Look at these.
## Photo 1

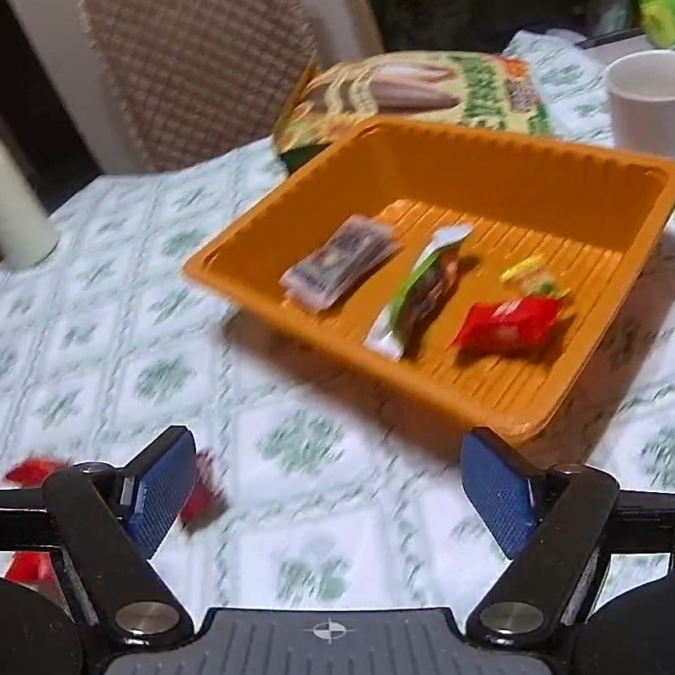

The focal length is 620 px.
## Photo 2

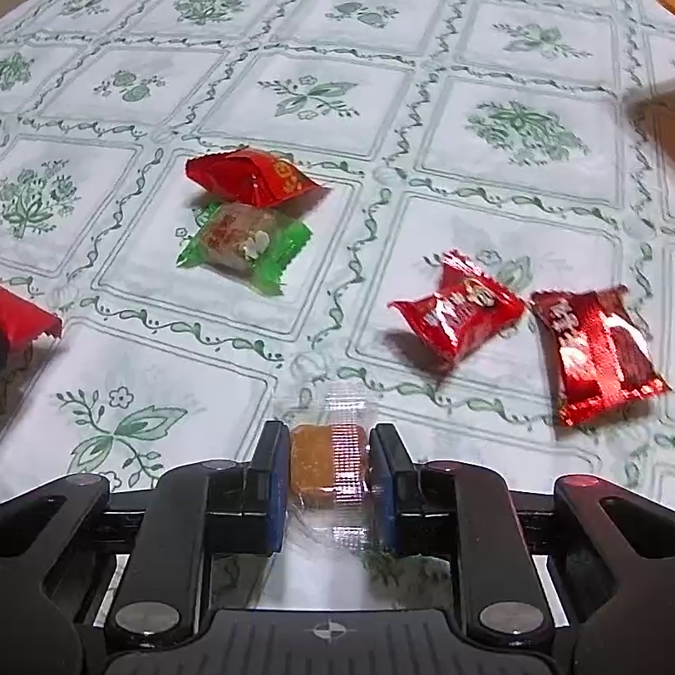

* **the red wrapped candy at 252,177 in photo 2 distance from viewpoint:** 22 cm.
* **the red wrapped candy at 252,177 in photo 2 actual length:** 5 cm.
